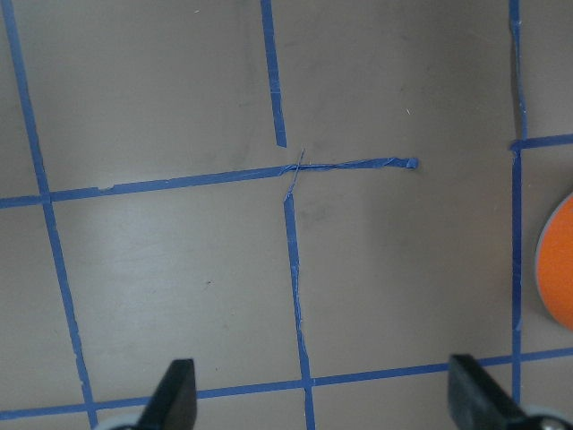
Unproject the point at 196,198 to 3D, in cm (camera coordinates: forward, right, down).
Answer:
(42.6, -9.8, -1.4)

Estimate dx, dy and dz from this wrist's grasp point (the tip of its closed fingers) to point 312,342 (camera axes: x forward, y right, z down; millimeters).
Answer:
(300, 12, 85)

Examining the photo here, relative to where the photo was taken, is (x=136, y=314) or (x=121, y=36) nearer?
(x=121, y=36)

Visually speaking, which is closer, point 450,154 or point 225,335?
point 450,154

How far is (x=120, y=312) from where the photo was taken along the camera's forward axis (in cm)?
44.7

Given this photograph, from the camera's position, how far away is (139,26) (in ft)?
1.287

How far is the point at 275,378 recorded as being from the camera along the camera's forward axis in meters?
0.467

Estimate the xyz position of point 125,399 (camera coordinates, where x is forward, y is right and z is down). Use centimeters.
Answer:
(46.7, -18.8, 21.3)

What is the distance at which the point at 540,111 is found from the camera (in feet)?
1.368

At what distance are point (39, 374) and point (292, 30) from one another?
0.458 m

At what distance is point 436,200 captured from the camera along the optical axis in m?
0.432

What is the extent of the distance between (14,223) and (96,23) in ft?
0.713

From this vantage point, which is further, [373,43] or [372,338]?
[372,338]

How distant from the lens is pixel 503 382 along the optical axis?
1.561 feet

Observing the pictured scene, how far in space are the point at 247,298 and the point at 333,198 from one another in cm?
14.3

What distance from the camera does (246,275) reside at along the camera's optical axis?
44.3 centimetres

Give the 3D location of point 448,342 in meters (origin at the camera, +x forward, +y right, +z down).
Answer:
(0.464, 0.176, 0.146)

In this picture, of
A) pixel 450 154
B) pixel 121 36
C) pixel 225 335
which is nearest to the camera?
pixel 121 36

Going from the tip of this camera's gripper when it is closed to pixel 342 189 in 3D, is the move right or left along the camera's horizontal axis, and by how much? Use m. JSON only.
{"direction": "right", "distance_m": 0.042}

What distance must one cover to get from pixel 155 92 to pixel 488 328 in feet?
1.425

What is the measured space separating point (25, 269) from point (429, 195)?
16.95 inches

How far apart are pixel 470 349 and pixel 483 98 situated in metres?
0.274

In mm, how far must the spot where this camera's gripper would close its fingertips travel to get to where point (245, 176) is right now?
287

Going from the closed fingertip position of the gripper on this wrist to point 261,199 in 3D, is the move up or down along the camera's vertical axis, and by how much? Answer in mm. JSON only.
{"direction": "up", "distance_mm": 73}

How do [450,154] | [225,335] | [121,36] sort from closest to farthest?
1. [121,36]
2. [450,154]
3. [225,335]

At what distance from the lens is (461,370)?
134 mm

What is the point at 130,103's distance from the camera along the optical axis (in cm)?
40.6
